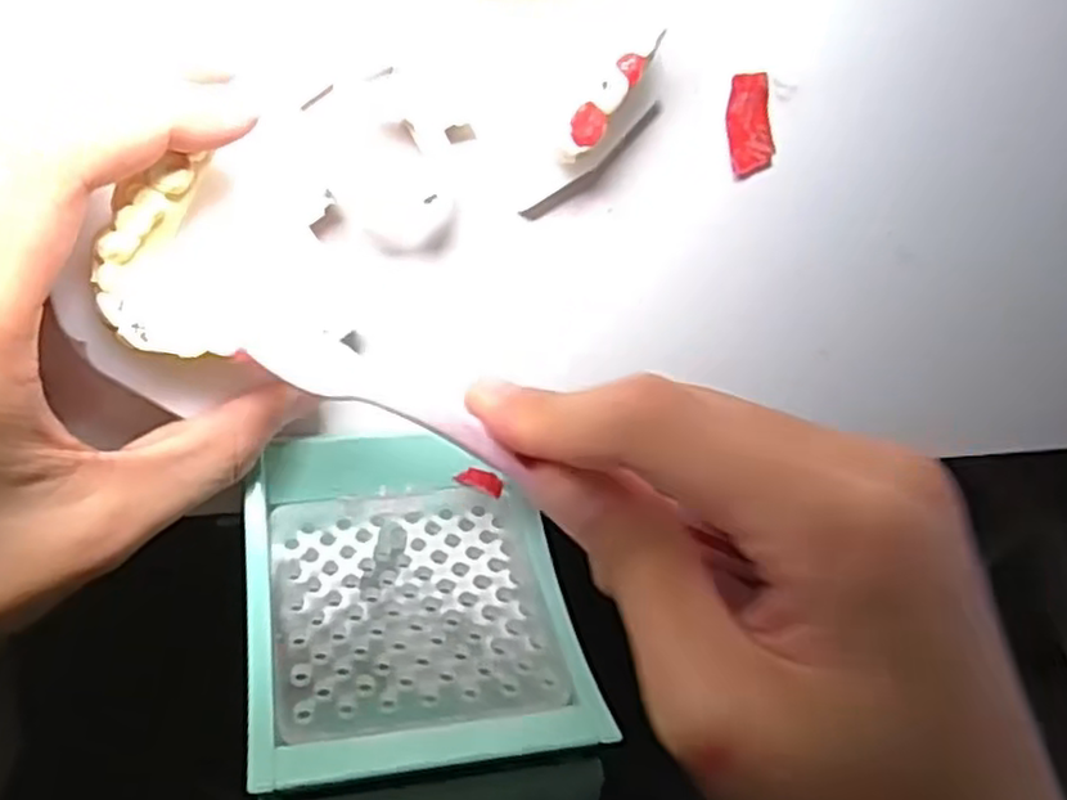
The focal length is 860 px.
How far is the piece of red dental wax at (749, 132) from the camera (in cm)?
25.4
